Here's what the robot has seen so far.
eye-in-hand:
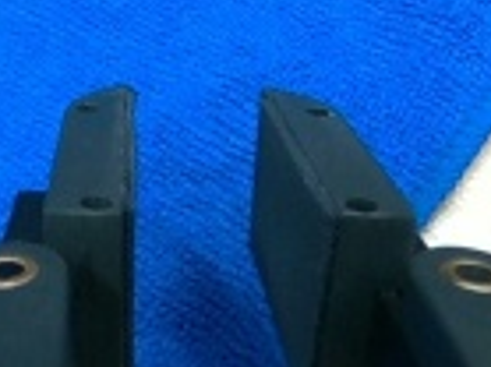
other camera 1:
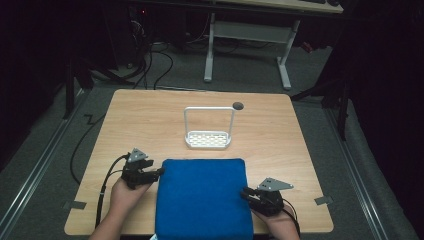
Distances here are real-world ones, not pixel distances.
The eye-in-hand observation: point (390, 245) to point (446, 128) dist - 2.7 inches
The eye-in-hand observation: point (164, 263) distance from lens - 5.2 inches
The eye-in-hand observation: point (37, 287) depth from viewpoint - 2.6 inches
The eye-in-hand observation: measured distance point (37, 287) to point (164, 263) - 2.6 inches
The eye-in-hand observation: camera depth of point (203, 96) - 5.8 inches
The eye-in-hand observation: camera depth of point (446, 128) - 5.6 inches
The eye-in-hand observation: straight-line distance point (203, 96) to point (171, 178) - 0.7 inches
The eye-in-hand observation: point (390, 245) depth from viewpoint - 3.0 inches
